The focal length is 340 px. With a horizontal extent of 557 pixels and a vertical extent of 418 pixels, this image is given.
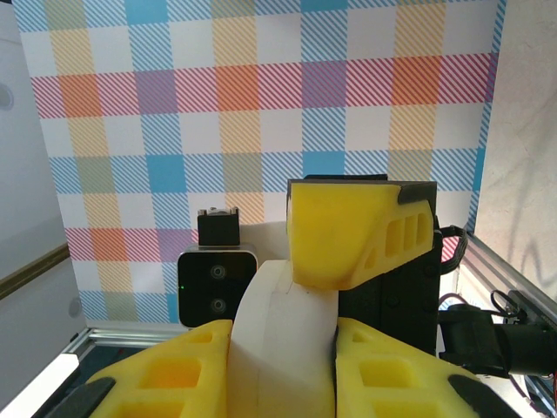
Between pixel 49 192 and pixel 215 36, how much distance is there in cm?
202.1

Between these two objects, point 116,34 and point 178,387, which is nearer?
point 178,387

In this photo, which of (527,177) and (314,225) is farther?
(527,177)

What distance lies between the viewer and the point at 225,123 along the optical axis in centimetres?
72.1

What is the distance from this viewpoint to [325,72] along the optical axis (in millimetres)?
668

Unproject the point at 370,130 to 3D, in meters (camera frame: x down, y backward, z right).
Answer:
(-0.161, -0.689, 0.194)

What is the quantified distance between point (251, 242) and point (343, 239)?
0.359 feet

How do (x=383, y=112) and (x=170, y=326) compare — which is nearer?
(x=383, y=112)

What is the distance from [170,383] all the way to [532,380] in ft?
1.994

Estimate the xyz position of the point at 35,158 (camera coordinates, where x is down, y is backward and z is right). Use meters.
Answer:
(-0.317, -2.060, -1.454)

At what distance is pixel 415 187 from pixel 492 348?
0.417 m

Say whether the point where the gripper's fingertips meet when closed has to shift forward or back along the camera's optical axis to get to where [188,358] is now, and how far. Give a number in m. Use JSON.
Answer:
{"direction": "back", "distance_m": 0.022}

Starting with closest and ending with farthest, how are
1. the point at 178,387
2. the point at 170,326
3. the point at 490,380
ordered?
the point at 178,387 < the point at 490,380 < the point at 170,326

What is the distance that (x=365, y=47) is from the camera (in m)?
0.647

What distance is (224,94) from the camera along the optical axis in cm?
70.4

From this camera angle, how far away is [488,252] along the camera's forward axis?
1.990 ft

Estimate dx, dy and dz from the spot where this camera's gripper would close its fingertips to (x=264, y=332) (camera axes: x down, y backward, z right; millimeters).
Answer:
(-7, 15, -4)

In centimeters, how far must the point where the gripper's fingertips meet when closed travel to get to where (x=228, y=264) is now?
8.6

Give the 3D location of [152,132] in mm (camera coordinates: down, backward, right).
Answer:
(-169, -746, -266)

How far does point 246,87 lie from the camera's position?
695mm

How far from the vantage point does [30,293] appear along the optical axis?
2040 millimetres

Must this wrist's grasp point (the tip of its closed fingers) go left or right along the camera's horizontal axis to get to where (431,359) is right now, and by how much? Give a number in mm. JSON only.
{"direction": "right", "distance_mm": 30}

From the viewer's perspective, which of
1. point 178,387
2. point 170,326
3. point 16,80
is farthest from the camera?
point 16,80

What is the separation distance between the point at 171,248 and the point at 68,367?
1.160ft

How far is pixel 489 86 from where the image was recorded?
0.641 meters

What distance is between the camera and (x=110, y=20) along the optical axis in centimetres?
68.8

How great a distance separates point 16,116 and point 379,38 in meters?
2.106
